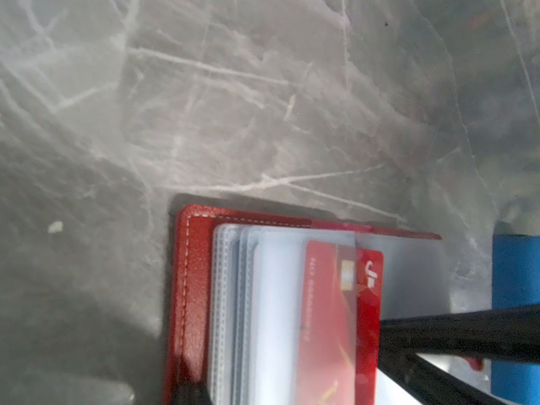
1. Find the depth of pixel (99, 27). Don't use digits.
Three inches.
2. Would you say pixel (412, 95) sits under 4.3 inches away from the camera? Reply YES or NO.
NO.
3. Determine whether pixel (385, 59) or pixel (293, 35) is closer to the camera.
Pixel (293, 35).
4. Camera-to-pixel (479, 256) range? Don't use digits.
Nine inches.
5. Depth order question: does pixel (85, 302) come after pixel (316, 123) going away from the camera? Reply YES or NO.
NO.
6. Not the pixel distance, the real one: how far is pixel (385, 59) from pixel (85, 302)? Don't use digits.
Seven inches.
